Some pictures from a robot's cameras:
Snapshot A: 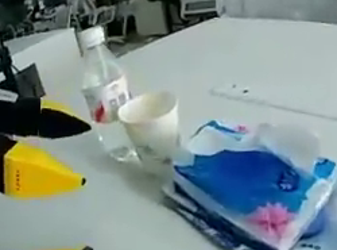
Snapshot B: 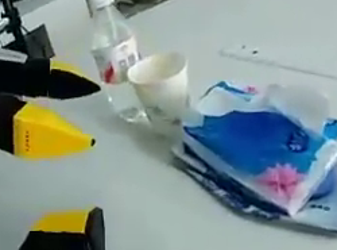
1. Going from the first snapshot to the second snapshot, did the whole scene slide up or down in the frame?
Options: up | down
up
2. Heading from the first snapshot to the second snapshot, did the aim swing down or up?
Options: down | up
down
